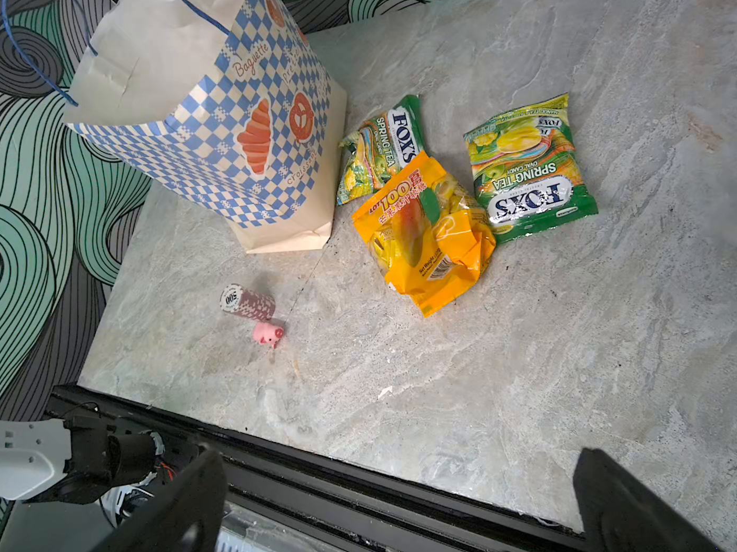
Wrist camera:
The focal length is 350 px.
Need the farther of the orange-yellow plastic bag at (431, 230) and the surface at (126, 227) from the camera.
Farther: the surface at (126, 227)
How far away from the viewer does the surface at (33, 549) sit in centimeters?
I'd say 63.3cm.
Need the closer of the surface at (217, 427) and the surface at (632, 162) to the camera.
It's the surface at (632, 162).
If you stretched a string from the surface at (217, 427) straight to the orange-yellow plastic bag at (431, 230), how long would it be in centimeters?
42.3cm
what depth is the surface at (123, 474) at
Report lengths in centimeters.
That's 51.4cm.
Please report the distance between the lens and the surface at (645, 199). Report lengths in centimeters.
37.5cm from the camera.
